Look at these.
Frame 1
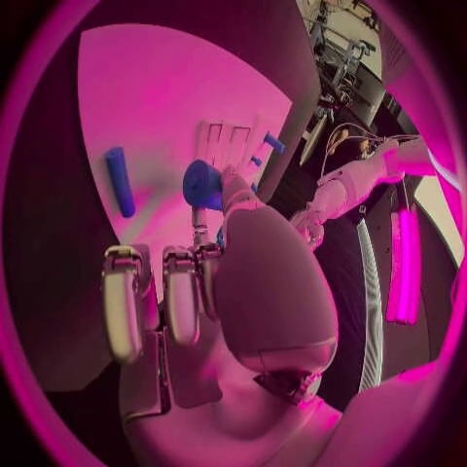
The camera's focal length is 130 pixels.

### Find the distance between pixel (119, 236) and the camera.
~11.2 cm

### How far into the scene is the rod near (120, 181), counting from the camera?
~7.4 cm

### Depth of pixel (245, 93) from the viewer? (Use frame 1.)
~13.9 cm

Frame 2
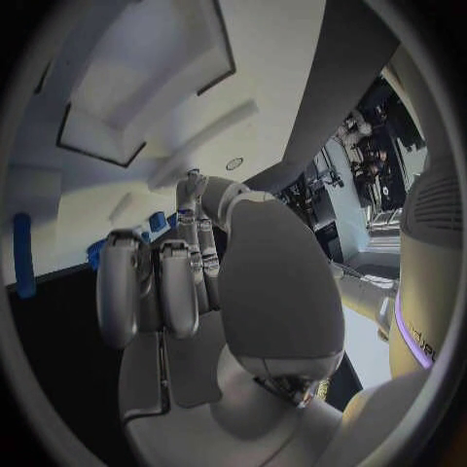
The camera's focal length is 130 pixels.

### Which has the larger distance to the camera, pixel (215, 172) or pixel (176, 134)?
Pixel (215, 172)

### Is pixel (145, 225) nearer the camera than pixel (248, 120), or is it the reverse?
Pixel (248, 120)

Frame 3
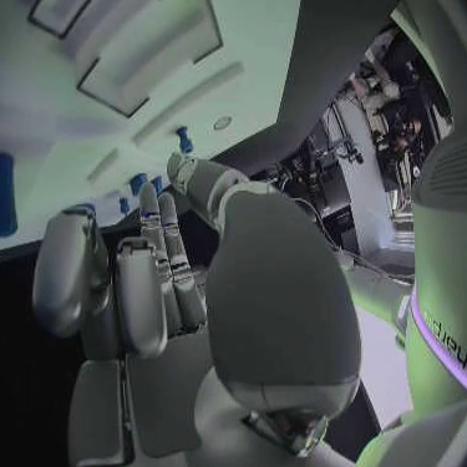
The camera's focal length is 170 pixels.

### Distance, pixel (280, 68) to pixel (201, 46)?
~10.9 cm

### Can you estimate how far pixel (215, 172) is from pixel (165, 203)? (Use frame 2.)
~7.1 cm

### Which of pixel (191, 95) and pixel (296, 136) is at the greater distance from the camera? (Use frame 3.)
Pixel (296, 136)

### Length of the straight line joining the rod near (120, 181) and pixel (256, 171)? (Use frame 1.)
~30.4 cm

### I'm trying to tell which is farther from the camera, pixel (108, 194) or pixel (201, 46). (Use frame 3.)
Pixel (108, 194)

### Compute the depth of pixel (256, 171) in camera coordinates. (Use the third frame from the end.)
~32.2 cm

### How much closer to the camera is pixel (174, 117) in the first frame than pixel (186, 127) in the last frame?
5.4 cm

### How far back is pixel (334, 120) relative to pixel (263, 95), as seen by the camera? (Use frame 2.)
~6.6 cm

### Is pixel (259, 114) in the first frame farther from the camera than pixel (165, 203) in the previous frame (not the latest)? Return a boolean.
True

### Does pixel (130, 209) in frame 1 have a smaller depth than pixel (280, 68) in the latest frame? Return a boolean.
True

